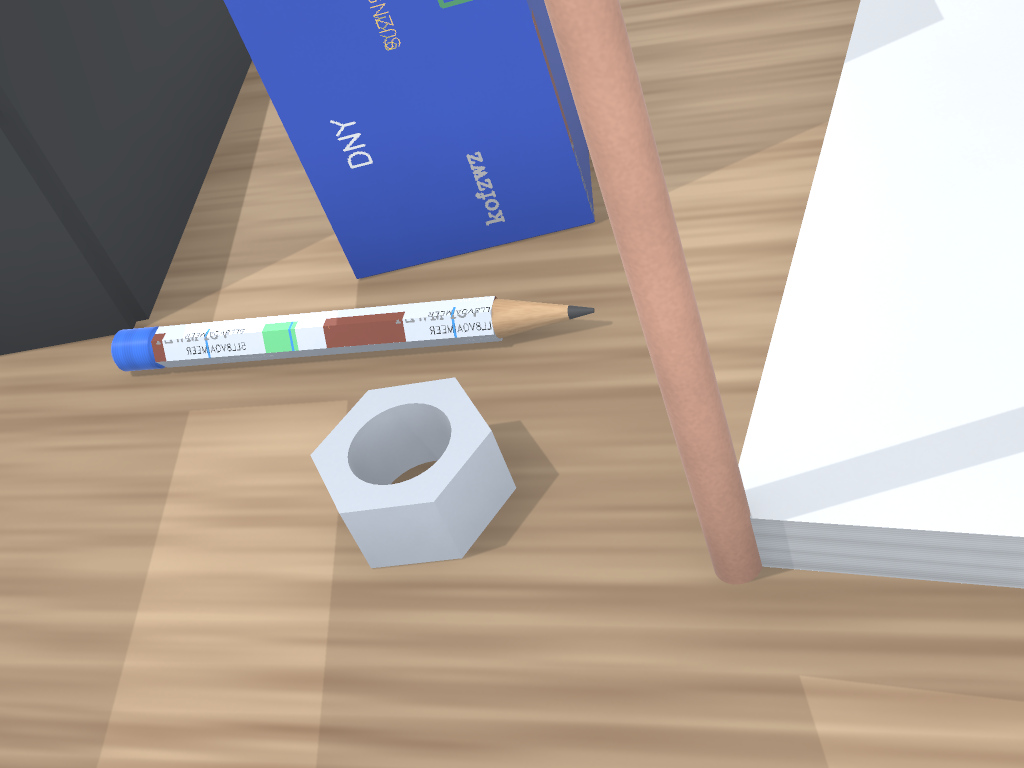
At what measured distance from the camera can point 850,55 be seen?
309 millimetres

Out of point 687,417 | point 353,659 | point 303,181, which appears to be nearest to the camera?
point 687,417

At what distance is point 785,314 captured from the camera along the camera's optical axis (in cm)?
25.4

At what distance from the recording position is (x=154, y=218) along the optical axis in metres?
0.35

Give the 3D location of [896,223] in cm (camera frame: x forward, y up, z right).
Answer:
(26.3, 3.2, 7.6)

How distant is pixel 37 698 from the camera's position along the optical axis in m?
0.26

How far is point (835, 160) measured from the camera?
28.3cm

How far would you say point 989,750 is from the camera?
0.20 metres

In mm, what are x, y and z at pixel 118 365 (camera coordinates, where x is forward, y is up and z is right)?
(319, 4, -95)

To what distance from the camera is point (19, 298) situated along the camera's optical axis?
331mm

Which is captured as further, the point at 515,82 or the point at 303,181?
the point at 303,181

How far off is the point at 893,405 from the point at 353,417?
0.10 m

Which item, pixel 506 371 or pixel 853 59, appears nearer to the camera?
pixel 506 371

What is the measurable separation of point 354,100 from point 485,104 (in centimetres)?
2.9

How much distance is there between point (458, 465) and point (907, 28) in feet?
0.51

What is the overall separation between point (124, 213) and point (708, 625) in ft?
0.62

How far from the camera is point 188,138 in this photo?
1.229ft
